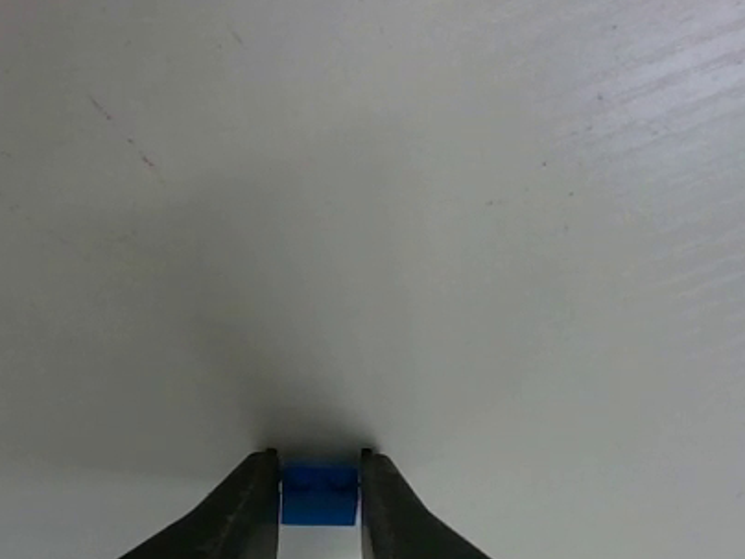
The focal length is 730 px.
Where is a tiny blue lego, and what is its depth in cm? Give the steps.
Position in the image: (319, 497)
Edge pixels: (319, 463), (319, 524)
Apparent size = 524 − 463 = 61 px
Actual size ≈ 1.3 cm
Depth = focal length × actual size ÷ apparent size = 730 × 1.3 ÷ 61 = 15.6 cm
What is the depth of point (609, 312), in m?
0.124
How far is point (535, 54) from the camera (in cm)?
9.6
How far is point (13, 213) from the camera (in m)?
0.108
